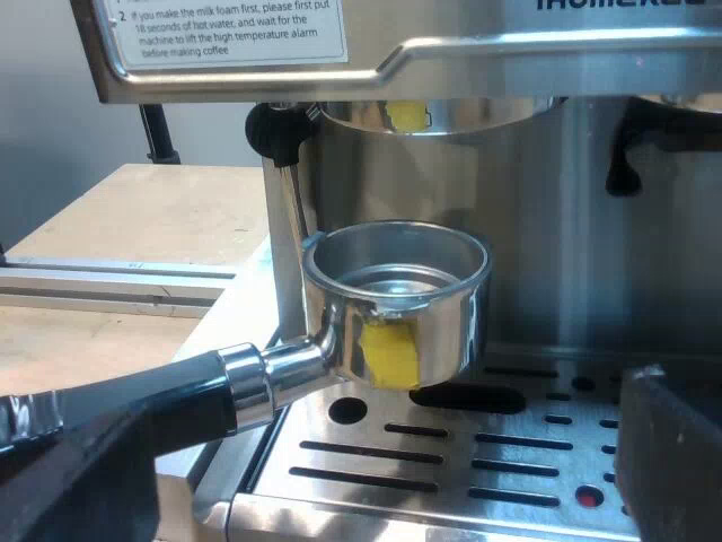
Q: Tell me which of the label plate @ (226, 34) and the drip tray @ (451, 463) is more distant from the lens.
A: the drip tray
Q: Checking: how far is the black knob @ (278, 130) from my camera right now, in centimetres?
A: 31.8 centimeters
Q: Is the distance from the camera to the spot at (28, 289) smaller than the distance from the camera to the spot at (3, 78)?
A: yes
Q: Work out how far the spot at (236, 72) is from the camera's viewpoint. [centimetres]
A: 20.1 centimeters
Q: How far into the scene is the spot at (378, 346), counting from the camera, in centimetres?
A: 19.9 centimeters
